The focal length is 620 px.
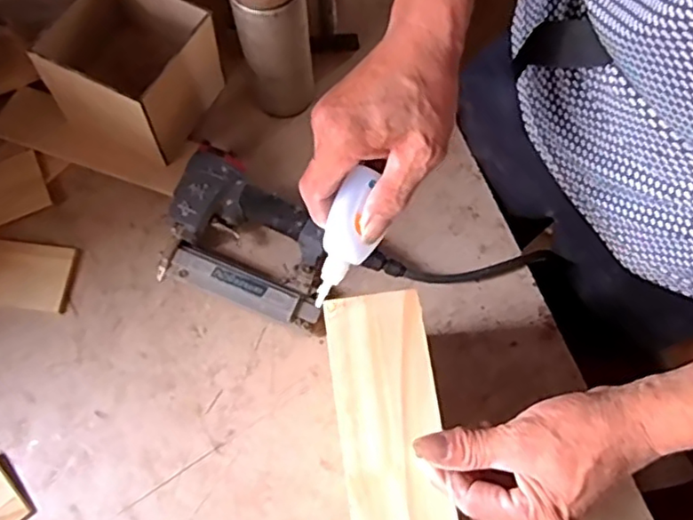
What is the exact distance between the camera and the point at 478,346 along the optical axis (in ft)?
2.065

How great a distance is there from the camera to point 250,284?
2.052ft

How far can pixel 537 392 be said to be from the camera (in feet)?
2.008

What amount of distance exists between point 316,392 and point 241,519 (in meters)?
0.136

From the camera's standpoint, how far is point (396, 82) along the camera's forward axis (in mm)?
377

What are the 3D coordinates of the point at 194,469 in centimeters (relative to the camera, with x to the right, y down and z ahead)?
(-14.6, 20.1, 59.0)

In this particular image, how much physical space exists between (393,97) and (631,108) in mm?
165

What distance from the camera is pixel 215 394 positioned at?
615mm

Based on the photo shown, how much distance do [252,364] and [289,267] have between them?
0.350ft

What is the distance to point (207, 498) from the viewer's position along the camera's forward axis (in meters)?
0.580

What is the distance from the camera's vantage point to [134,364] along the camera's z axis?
62.2 centimetres

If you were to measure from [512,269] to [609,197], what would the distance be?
175 mm

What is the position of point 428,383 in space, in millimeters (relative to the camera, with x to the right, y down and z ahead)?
(57, 86, 428)

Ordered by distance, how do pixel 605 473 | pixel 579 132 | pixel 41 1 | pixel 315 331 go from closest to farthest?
pixel 605 473, pixel 579 132, pixel 315 331, pixel 41 1

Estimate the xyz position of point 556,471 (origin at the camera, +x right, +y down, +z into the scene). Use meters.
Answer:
(0.123, 0.123, 0.357)

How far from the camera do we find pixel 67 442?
60.0 cm

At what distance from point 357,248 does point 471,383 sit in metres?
0.265

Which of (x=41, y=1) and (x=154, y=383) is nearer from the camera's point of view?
(x=154, y=383)

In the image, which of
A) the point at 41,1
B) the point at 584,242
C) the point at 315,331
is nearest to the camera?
the point at 584,242

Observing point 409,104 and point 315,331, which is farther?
point 315,331

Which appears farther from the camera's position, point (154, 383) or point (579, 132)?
point (154, 383)

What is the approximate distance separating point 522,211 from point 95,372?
0.474 meters

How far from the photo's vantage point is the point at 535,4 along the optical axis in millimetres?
530
